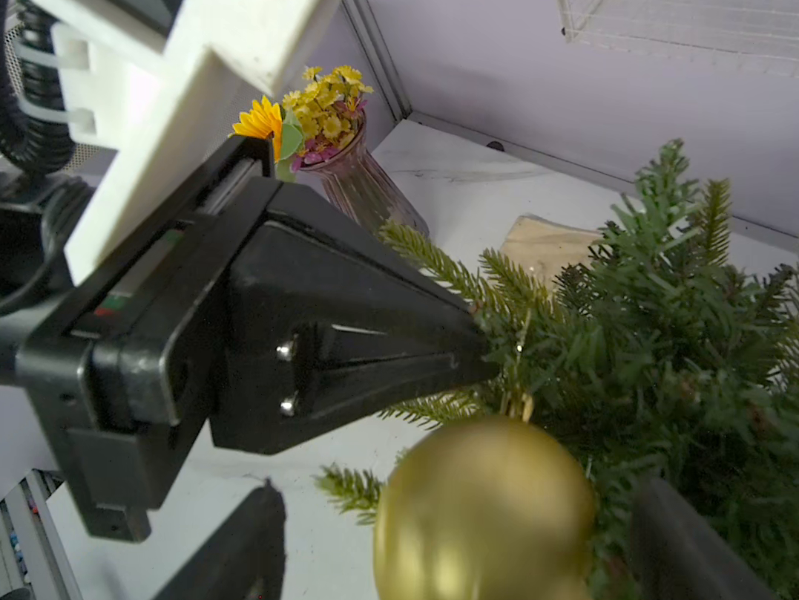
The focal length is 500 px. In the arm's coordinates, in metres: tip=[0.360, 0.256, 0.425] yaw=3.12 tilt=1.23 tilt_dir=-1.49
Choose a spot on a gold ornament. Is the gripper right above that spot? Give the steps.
Gold ornament: pixel (481, 552)
Where the gripper would land: (471, 530)
Error right in the picture: about 0.001 m
Error up in the picture: about -0.004 m
Picture right, in the arm's axes = (cos(yaw), sin(yaw)) = (cos(3.12), sin(3.12)) = (-1.000, 0.022)
Picture up, in the arm's axes = (-sin(yaw), cos(yaw)) = (-0.022, -1.000)
Move = error right * picture right + error up * picture up = 0.001 * (-1.000, 0.022) + (-0.004) * (-0.022, -1.000) = (-0.001, 0.004) m
New position = tip + move = (0.360, 0.256) + (-0.001, 0.004) = (0.359, 0.260) m
Length of the move = sqrt((-0.001)^2 + 0.004^2) = 0.004 m
Lined up (within 0.02 m)? 0.004 < 0.02, so yes
